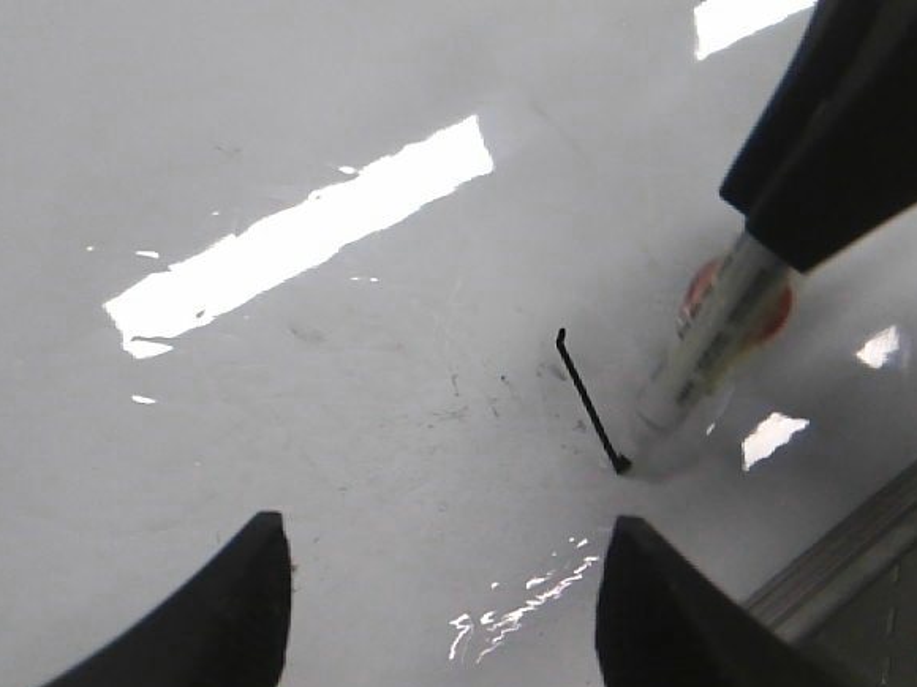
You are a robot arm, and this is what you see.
Tell me if the stroke @ (590, 398) is further right than the fingers. Answer yes or no. -> Yes.
Moving forward 0.31 metres along where it's aimed, does the hand stay short of the stroke @ (590, 398)? Answer yes or no. -> No.
